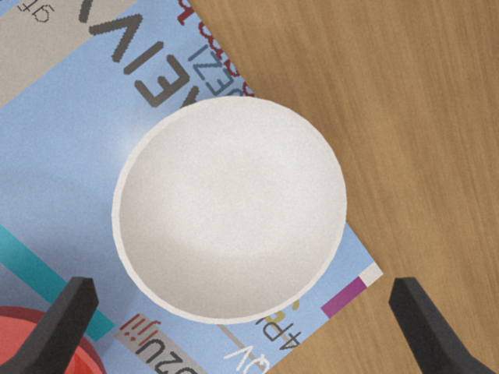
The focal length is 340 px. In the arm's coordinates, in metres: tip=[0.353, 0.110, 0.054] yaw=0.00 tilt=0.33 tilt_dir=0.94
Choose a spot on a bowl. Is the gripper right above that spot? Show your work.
Bowl: pixel (229, 209)
Going straight down, the gripper lands at: (216, 218)
Gap right in the image ≈ 0.007 m
Gap up in the image ≈ 0.004 m
Image right, in the arm's axes = (cos(yaw), sin(yaw)) = (cos(0.00), sin(0.00)) = (1.000, 0.000)
Image up, in the arm's axes = (-sin(yaw), cos(yaw)) = (0.000, 1.000)
Move = gap right × image right + gap up × image up = 0.007 × (1.000, 0.000) + 0.004 × (0.000, 1.000) = (0.007, 0.004) m
New position = tip + move = (0.353, 0.110) + (0.007, 0.004) = (0.360, 0.114) m
Length of the move = √(0.007² + 0.004²) = 0.008 m
Lined up (within 0.02 m)? 0.008 < 0.02, so yes
